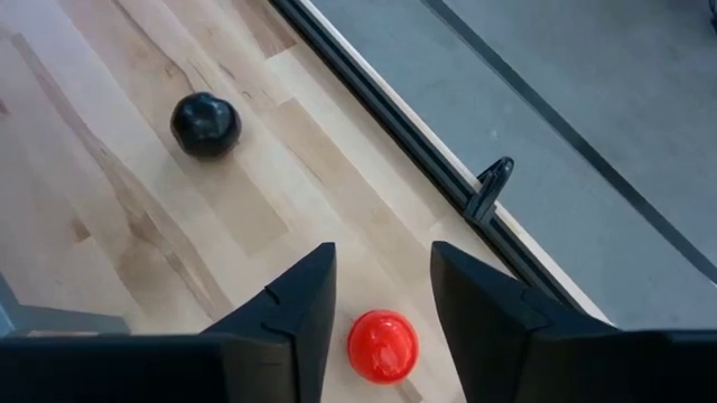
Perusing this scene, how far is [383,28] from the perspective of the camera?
5.138 ft

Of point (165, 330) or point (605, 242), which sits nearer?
point (165, 330)

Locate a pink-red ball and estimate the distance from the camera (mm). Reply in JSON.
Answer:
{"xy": [382, 345], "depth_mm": 271}

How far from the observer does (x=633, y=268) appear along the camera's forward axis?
4.528ft

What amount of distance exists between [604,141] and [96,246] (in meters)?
1.829

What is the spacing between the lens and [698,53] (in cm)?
185.1

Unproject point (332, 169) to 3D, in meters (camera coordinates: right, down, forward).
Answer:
(-0.023, -0.029, 0.357)

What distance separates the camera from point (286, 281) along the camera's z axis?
0.259 feet

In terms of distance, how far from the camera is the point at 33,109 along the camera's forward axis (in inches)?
13.05

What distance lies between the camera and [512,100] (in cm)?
155.4

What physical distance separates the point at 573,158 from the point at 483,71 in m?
0.526

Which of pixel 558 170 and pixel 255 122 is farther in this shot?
pixel 558 170

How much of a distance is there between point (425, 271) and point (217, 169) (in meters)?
0.213

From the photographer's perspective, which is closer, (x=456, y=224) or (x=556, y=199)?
(x=456, y=224)

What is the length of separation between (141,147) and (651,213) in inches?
71.55

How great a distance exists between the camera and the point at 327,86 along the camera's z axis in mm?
388

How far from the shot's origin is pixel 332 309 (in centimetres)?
9.8

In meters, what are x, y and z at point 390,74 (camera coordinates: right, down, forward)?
(0.139, -0.508, 1.488)
